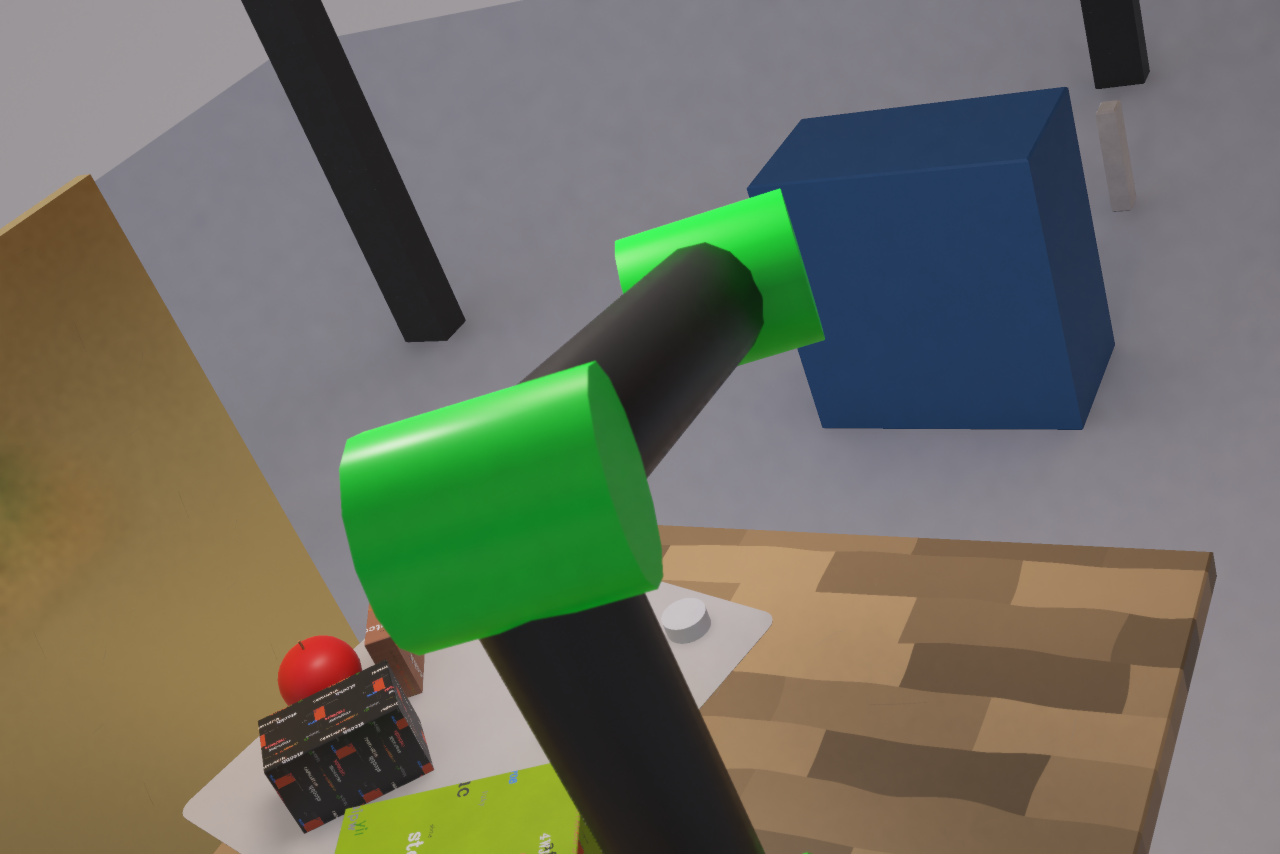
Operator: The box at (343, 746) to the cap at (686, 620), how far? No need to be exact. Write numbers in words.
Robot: thirty-one centimetres
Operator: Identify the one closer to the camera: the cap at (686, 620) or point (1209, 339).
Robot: the cap at (686, 620)
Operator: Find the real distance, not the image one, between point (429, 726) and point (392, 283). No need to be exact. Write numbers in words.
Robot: two hundred forty-seven centimetres
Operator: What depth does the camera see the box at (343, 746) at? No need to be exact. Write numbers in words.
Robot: one hundred eighteen centimetres
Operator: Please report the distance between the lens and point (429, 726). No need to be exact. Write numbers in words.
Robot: one hundred twenty-seven centimetres
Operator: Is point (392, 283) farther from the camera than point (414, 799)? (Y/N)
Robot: Y
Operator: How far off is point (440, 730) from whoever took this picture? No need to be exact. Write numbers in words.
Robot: one hundred twenty-six centimetres
